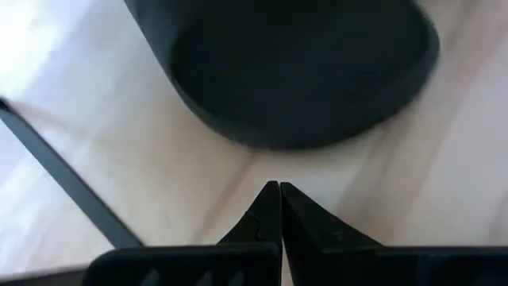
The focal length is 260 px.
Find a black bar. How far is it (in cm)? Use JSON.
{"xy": [113, 229], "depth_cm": 13.7}
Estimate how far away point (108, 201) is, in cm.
14.3
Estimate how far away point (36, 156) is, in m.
0.17
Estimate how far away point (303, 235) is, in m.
0.07
